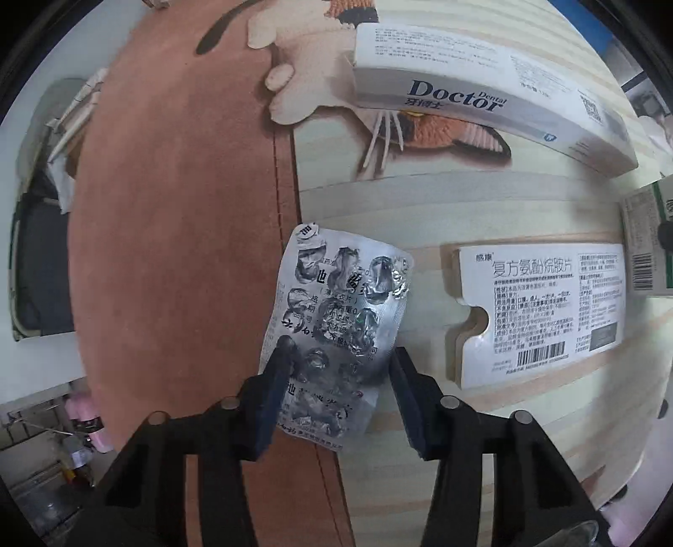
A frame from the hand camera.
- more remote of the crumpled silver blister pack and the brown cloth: The brown cloth
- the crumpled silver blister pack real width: 6.4 centimetres
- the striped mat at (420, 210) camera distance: 12.8 centimetres
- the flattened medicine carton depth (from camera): 10.9 centimetres
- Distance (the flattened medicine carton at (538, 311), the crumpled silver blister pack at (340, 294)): 10.8 centimetres
